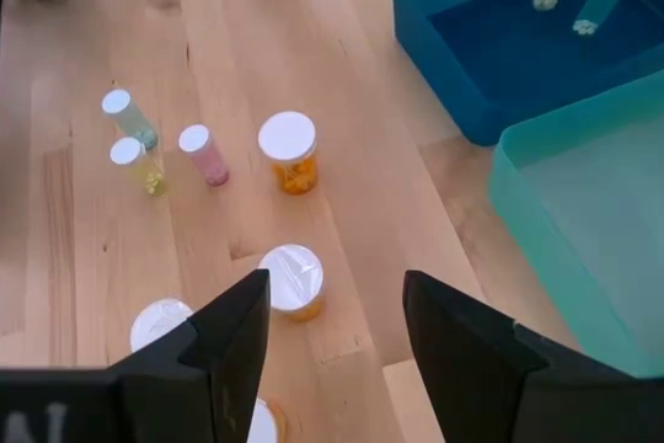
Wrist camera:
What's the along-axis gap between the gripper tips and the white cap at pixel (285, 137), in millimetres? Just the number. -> 218
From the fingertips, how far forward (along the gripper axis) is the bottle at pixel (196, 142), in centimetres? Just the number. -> 22.7
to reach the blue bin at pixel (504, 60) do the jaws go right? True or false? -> True
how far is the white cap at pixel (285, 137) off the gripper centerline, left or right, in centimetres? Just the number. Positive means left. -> +2.5
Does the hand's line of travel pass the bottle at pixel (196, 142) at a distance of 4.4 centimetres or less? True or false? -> False
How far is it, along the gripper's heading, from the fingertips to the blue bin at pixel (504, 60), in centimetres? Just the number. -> 33.1
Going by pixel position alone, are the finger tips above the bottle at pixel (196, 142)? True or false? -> False
